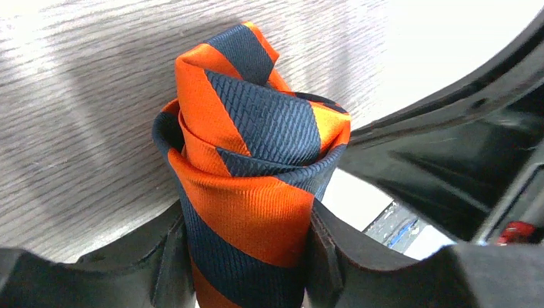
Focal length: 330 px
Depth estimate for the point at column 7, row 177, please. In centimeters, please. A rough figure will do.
Roughly 9 centimeters
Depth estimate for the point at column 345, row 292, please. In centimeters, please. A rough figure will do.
Roughly 7 centimeters
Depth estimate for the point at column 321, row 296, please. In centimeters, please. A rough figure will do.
Roughly 9 centimeters
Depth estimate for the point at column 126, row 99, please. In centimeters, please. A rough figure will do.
Roughly 11 centimeters
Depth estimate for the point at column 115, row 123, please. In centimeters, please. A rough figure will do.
Roughly 11 centimeters
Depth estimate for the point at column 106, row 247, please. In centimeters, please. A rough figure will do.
Roughly 8 centimeters
